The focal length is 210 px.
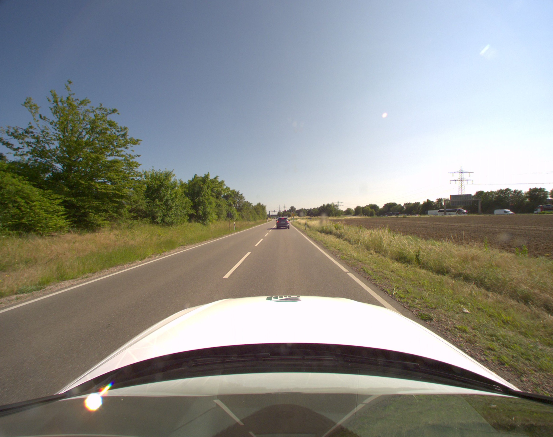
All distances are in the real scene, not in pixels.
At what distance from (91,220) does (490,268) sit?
15.6m

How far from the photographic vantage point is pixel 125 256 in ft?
26.0

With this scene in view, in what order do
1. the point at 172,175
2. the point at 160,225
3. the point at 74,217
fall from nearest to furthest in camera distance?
the point at 74,217
the point at 160,225
the point at 172,175

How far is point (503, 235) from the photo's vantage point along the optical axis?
577 inches

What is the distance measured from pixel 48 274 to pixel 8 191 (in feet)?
17.8

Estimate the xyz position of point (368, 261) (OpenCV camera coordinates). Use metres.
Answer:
(2.98, 1.46, 7.00)

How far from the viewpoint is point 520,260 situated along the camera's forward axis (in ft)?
15.9

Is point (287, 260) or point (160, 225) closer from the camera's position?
point (287, 260)

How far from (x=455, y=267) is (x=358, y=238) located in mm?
6869

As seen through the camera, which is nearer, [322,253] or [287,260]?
[287,260]

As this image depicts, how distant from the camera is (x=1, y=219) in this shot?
738cm

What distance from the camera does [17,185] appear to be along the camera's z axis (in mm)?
7700

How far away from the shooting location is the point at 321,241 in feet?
42.7

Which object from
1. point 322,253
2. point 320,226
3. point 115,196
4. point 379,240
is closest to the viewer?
point 322,253

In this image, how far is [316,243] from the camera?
11.9m

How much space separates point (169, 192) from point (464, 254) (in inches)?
749

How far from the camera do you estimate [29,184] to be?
8.28m

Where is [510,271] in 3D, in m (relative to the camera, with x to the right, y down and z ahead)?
(4.77, 1.11, 4.28)

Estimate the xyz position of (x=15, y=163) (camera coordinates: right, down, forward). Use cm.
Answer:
(-1130, -226, 881)

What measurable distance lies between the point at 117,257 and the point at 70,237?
3955 mm

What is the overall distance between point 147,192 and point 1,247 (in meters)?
10.7

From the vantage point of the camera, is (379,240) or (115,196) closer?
(379,240)

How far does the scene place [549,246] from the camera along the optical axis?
959cm
